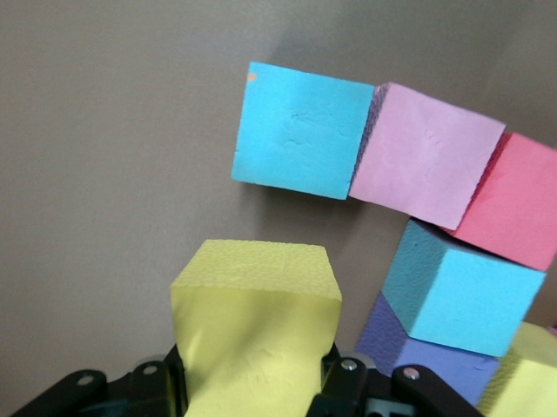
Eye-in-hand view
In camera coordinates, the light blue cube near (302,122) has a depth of 6.3in.
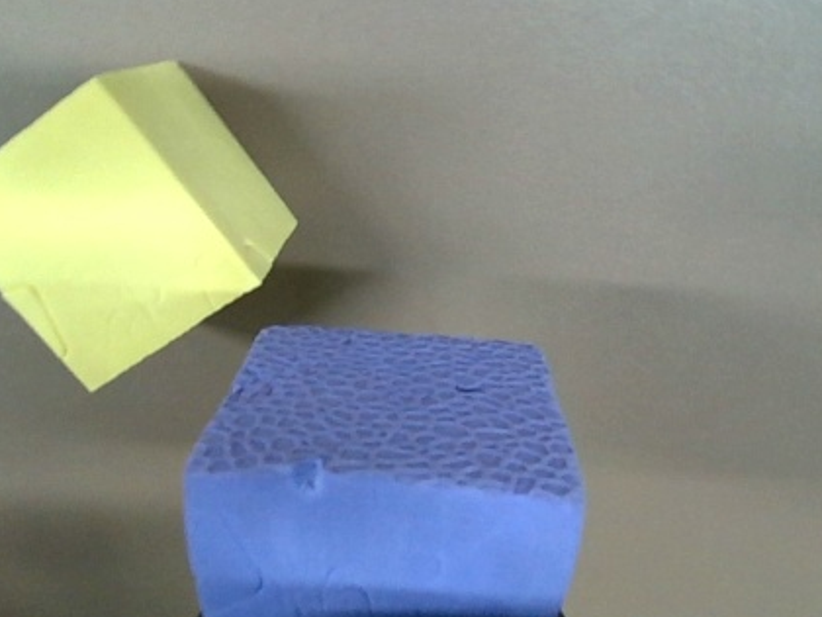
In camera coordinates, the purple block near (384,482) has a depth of 4.3in.
